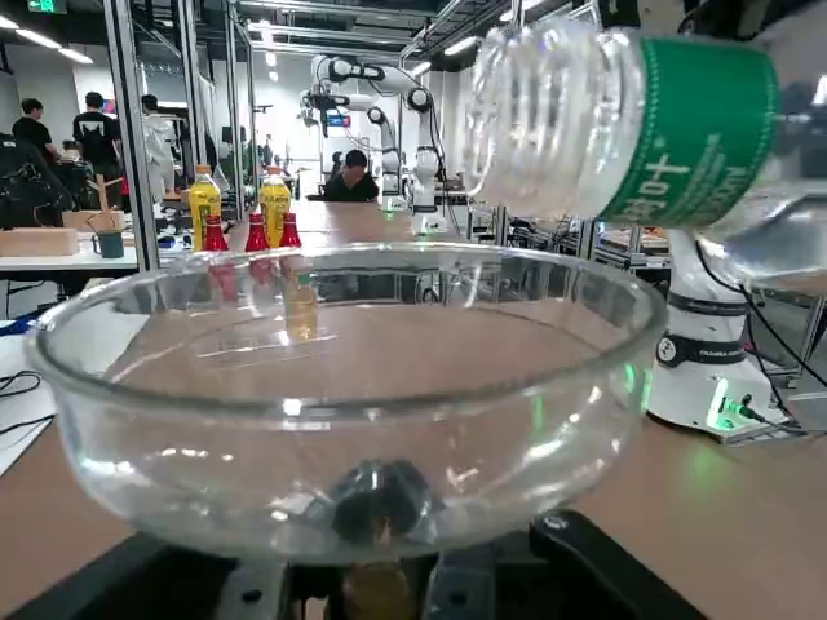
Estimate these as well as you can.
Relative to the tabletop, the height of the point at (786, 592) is 0.0 centimetres.
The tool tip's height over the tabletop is 29.9 centimetres.
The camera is 39.5 centimetres above the tabletop.
